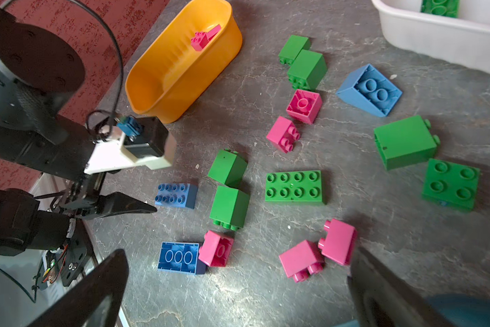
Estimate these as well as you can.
If the small green brick seen at [452, 179] were turned to face away from the pink brick seen at [303, 261], which way would it face in the image, left or right?
A. right
B. left
Answer: A.
After turning the picture upside down, would the small green brick seen at [452, 179] end up nearer the bottom edge than the pink brick seen at [303, 261]?
A. no
B. yes
Answer: B.
Should a planner that only sees the right half of the picture be able to grasp the small green brick seen at [452, 179]?
A. no
B. yes
Answer: B.
